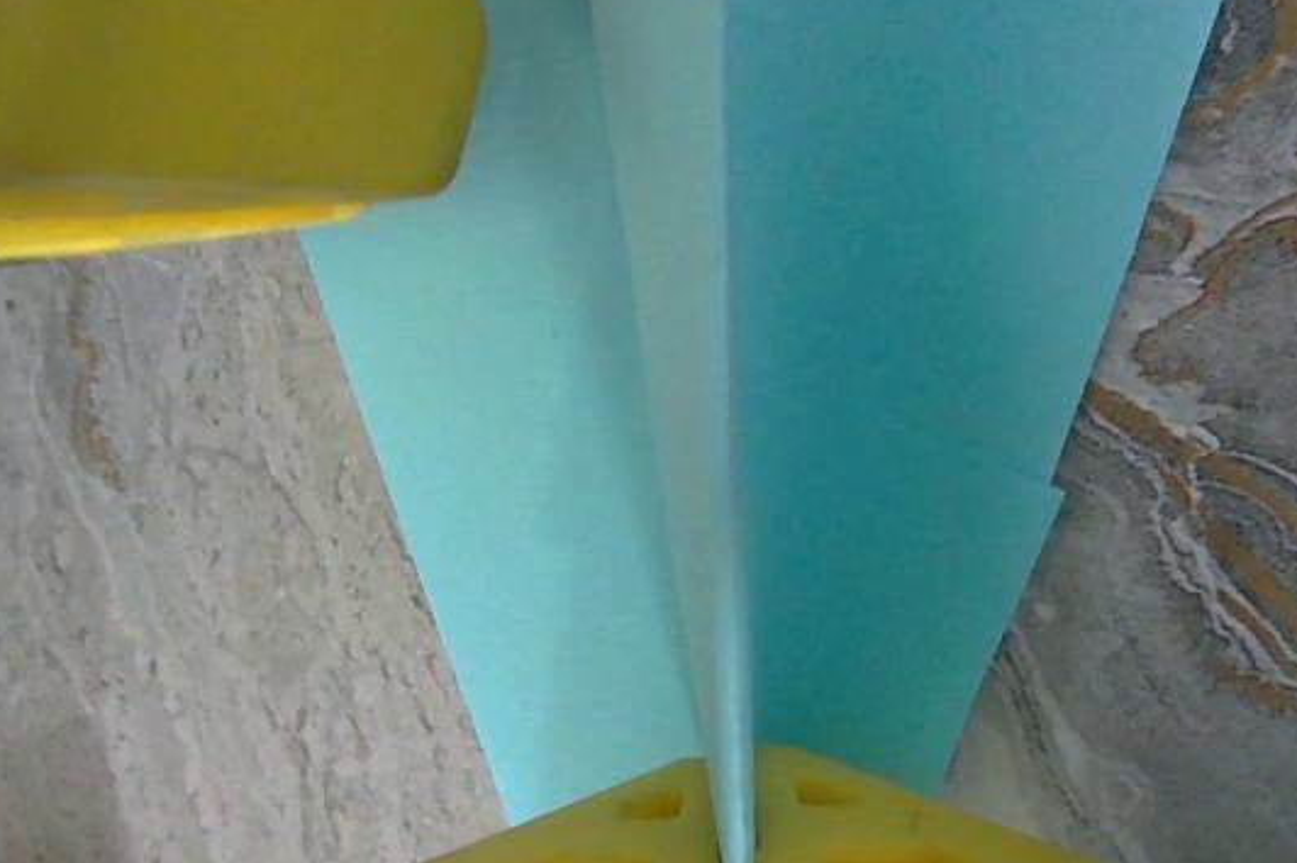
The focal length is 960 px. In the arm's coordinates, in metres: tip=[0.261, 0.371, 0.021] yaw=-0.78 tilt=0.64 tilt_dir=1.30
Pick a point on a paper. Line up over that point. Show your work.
Paper: pixel (900, 218)
Spot straight below the gripper: (754, 789)
Gap right in the image ~ 0.017 m
Gap up in the image ~ 0.056 m
Image right, in the arm's axes = (cos(yaw), sin(yaw)) = (cos(-0.78), sin(-0.78)) = (0.711, -0.703)
Image up, in the arm's axes = (-sin(yaw), cos(yaw)) = (0.703, 0.711)
Move = gap right * image right + gap up * image up = 0.017 * (0.711, -0.703) + 0.056 * (0.703, 0.711) = (0.051, 0.028) m
New position = tip + move = (0.261, 0.371) + (0.051, 0.028) = (0.312, 0.399) m
Distance to move = sqrt(0.051**2 + 0.028**2) = 0.058 m
Lined up to begin with (within 0.02 m)? 0.058 >= 0.02, so no
